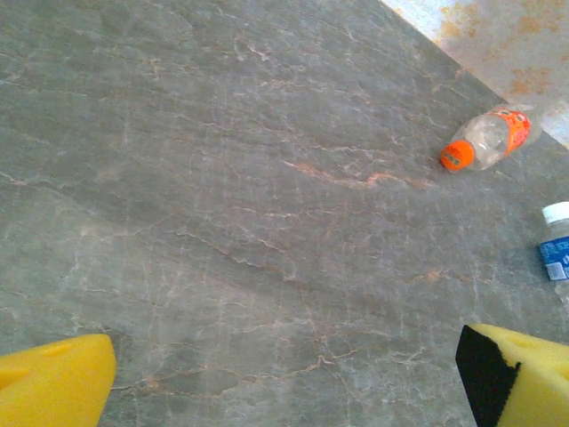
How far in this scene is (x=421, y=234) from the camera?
14.16 inches

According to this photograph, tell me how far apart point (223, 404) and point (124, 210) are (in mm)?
147

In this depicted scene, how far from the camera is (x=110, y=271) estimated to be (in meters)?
0.227

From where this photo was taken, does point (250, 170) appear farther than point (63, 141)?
Yes

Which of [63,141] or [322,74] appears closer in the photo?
[63,141]

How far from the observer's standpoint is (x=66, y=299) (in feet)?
0.695

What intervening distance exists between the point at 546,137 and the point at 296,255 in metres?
0.509

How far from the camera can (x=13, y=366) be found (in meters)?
0.073

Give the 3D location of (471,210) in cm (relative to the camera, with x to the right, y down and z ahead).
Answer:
(22.5, -0.5, 40.8)

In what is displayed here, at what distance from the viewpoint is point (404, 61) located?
17.65 inches

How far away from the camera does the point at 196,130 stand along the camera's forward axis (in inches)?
11.32

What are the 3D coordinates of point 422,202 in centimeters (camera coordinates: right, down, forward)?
(15.4, -1.3, 37.6)

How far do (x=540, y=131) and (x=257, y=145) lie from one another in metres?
0.368

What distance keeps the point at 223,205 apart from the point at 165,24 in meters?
0.174

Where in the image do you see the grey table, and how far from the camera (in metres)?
(223, 223), 0.271 metres

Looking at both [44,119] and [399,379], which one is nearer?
[44,119]

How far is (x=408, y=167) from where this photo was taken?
384mm

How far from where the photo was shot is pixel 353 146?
0.359 meters
